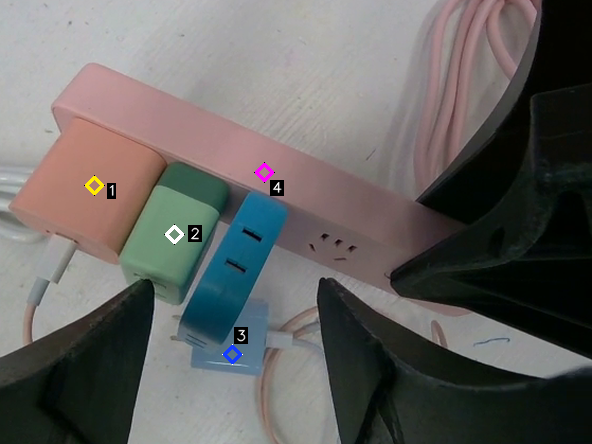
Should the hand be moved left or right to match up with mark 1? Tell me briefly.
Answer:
Left, judging by the image.
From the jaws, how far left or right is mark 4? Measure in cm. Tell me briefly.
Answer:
Maybe 1 centimetre to the right.
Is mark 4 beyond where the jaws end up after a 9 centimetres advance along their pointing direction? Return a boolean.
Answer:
false
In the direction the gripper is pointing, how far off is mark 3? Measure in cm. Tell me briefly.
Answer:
2 centimetres from the fingertips.
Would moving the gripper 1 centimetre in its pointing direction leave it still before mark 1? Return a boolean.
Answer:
true
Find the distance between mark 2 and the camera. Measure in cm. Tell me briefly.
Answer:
I'd estimate 15 centimetres.
